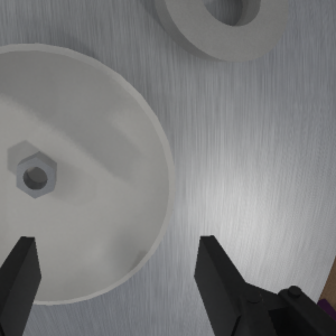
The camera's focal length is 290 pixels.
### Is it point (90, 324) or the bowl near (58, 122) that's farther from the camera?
point (90, 324)

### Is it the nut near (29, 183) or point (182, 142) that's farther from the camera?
point (182, 142)

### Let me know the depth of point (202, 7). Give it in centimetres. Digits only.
11.6

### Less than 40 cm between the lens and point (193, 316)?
Yes

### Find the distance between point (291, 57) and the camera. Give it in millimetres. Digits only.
155

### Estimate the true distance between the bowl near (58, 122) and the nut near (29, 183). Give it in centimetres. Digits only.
3.4

